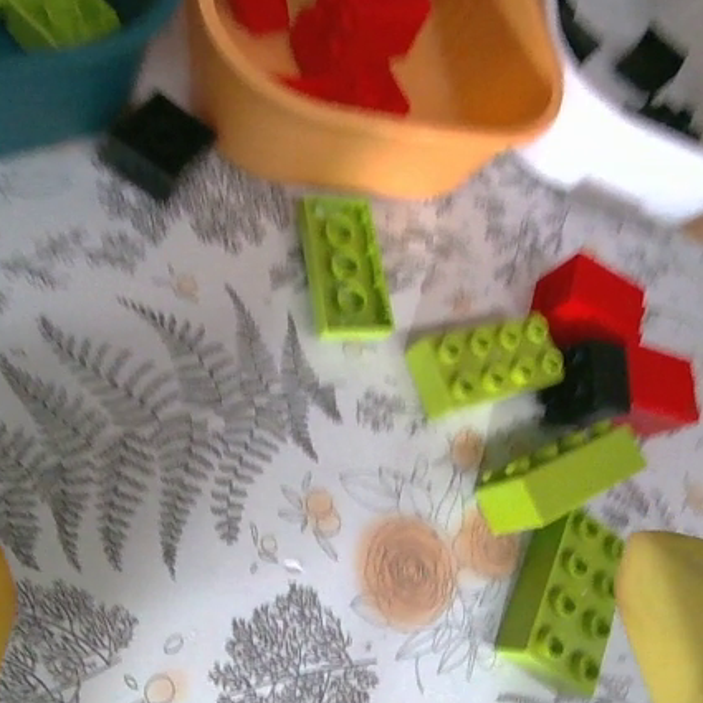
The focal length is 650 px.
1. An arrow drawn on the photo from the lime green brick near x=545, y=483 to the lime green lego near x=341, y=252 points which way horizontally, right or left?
left
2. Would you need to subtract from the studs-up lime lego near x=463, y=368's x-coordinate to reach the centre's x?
yes
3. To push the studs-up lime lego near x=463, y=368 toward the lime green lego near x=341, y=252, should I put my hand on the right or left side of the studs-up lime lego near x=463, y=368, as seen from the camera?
right
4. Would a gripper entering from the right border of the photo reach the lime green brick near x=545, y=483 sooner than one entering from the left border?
yes
